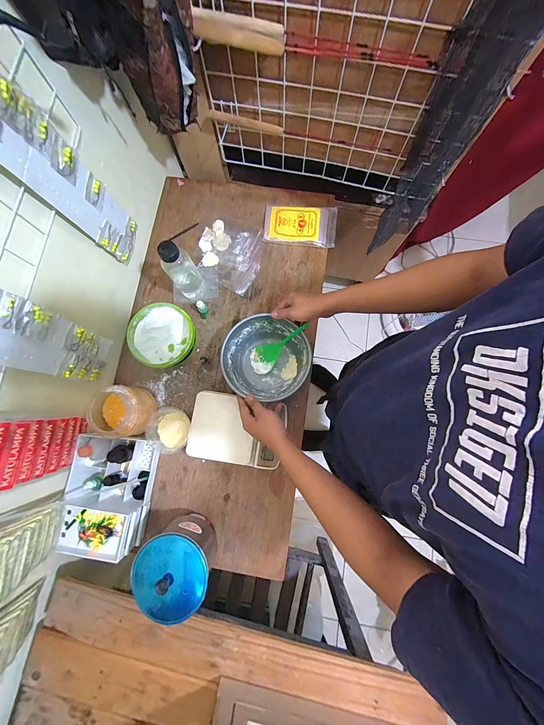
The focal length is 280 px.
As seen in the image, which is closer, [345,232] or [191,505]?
[191,505]

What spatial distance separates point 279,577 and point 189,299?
2.278ft

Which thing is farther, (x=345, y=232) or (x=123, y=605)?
(x=345, y=232)

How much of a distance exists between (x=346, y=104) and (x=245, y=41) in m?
0.234

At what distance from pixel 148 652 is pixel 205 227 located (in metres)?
0.949

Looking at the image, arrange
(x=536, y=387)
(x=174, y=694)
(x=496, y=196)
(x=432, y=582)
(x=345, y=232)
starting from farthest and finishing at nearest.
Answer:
(x=496, y=196), (x=345, y=232), (x=174, y=694), (x=432, y=582), (x=536, y=387)

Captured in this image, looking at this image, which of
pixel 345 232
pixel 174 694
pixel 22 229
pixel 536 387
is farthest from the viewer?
pixel 345 232

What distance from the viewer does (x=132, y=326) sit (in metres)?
0.673

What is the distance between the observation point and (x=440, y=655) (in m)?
0.220

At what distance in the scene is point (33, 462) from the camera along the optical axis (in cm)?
45.2

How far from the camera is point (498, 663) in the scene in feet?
0.577

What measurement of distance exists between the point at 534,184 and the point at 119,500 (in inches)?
77.32

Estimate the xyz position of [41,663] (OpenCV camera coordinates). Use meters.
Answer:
(-0.432, 0.565, 0.516)

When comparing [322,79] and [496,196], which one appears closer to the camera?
[322,79]

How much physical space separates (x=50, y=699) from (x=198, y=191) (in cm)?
115.9

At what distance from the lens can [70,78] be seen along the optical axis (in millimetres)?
460

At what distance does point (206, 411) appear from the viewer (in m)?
0.638

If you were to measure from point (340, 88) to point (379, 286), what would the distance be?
453 mm

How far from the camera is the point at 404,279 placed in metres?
0.443

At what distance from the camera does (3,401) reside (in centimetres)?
43.6

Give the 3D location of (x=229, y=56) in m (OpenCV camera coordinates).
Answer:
(-0.087, -0.617, 0.554)

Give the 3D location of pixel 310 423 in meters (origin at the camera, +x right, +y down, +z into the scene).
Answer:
(0.185, 0.297, 1.331)

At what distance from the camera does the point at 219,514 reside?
641 millimetres
